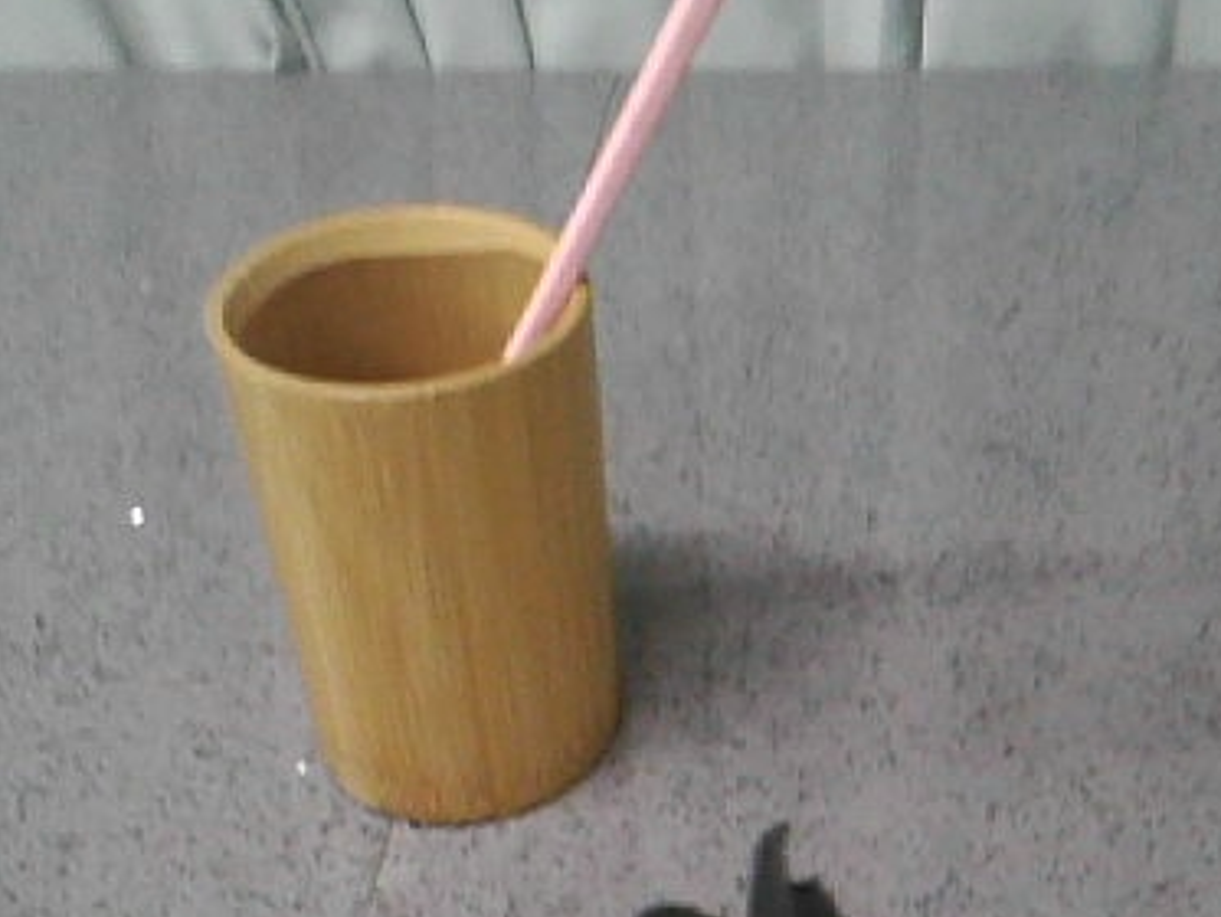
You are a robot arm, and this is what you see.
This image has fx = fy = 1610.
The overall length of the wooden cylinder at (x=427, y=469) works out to 14.7 cm.
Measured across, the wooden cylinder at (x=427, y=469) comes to 7.6 cm.
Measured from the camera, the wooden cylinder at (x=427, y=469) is 32.9 cm away.
